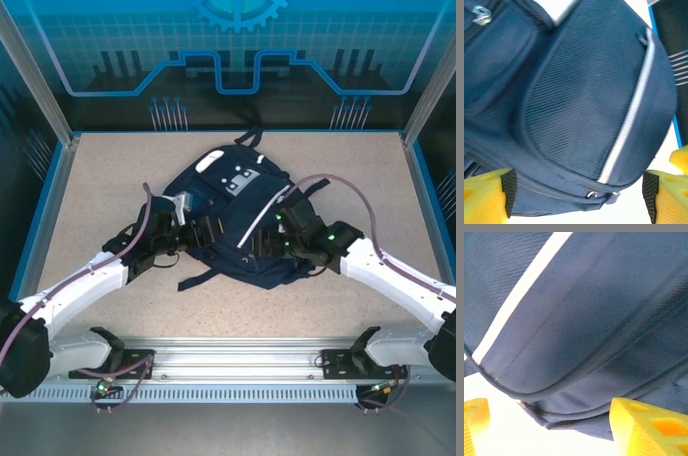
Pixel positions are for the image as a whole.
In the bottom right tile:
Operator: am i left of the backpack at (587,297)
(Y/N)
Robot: Y
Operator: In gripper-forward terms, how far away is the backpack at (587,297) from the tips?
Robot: 0.037 m
